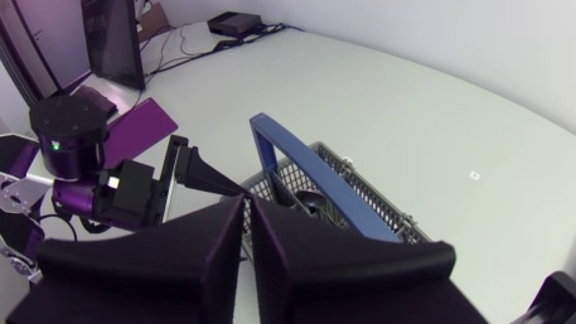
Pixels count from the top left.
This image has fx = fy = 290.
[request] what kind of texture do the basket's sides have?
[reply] an open grid of small holes
[request] If you measured from the camera, would the point at 212,61 or the point at 260,130 be closer? Answer in JSON.
[reply] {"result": "point at 260,130"}
[request] What's the distance to the point at 53,90 from the camera position (meters)? Answer in JSON.
[reply] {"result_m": 3.136}
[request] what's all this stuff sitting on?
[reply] It's on a large white tabletop with a curved edge.
[request] At what distance from the camera does the point at 204,47 appear (meters)? Answer in JSON.
[reply] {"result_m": 0.999}
[request] From the camera, how far is the basket @ 349,198 (meters)? Answer in JSON.
[reply] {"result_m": 0.194}
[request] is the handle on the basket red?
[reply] No, the basket's handle is blue.
